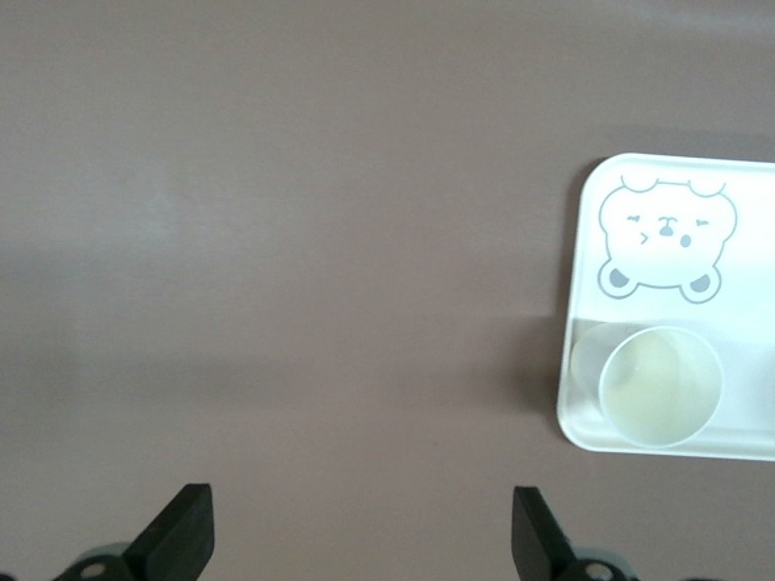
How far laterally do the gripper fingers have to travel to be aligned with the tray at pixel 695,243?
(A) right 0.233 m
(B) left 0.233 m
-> (A)
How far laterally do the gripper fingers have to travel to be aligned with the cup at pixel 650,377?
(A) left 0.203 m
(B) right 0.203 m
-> (B)
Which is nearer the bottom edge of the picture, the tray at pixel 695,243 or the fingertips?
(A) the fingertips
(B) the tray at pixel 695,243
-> (A)
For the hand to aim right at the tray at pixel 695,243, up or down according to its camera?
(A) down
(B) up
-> (B)
